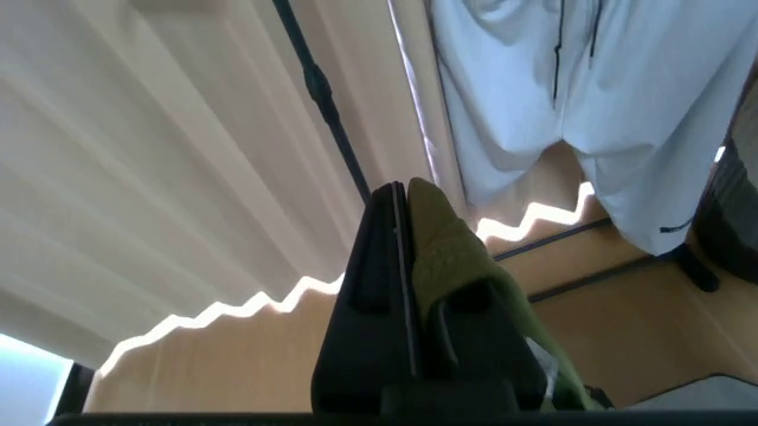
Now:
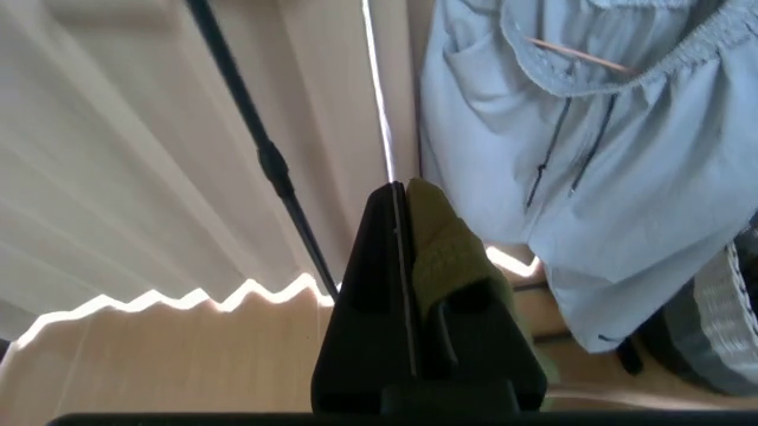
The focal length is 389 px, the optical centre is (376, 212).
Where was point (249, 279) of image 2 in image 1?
[304, 277]
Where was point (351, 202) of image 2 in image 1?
[387, 164]
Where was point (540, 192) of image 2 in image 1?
[562, 77]
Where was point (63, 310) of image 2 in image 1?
[138, 335]
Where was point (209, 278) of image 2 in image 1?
[269, 276]
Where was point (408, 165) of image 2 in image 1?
[434, 106]
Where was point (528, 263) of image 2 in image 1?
[573, 207]
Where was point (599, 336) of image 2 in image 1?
[662, 229]
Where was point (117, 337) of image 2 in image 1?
[190, 355]
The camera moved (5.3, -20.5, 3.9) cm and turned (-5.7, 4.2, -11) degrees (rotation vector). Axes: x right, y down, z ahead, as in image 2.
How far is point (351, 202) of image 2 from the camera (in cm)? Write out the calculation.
In image 1: (387, 164)
Lens distortion: small
Corrected for the turn = (387, 164) rotated by (5.7, -4.2, 11) degrees = (371, 125)
Parallax in y = 125 − 202 = -77 px
Pixels from centre = 125 − 212 = -87 px
Depth = (focal length × move down − pixels from centre × move ahead) / parallax = (389 × (-20.5) − (-87) × 3.9) / (-77) = (-7974.5 − (-339.3)) / (-77) = -7635.2 / (-77) = 99.2 cm
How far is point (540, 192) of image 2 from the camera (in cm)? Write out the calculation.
In image 1: (562, 77)
Lens distortion: small
Corrected for the turn = (562, 77) rotated by (5.7, -4.2, 11) degrees = (560, 74)
Parallax in y = 74 − 192 = -118 px
Pixels from centre = 74 − 212 = -138 px
Depth = (focal length × move down − pixels from centre × move ahead) / parallax = (389 × (-20.5) − (-138) × 3.9) / (-118) = (-7974.5 − (-538.2)) / (-118) = -7436.3 / (-118) = 63.0 cm
